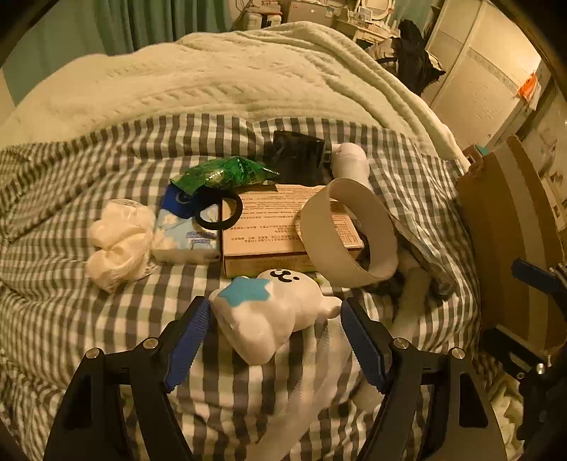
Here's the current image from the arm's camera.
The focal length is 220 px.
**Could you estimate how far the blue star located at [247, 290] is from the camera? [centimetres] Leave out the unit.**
10.4

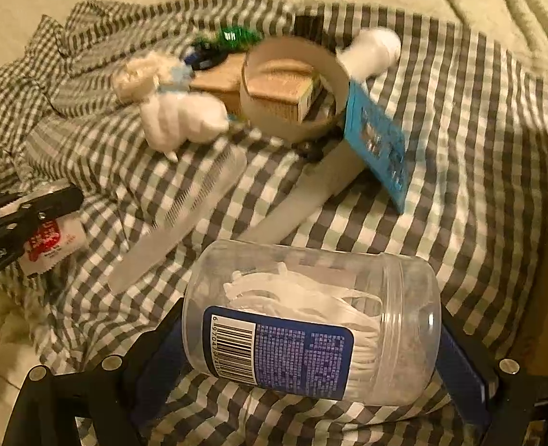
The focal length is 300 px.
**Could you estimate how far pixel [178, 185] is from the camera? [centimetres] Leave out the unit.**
22.1

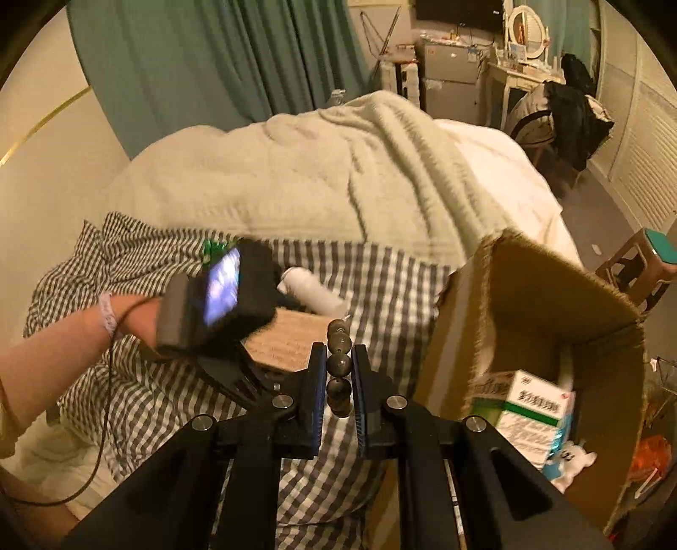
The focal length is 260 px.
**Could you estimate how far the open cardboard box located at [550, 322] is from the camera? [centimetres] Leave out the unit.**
22.1

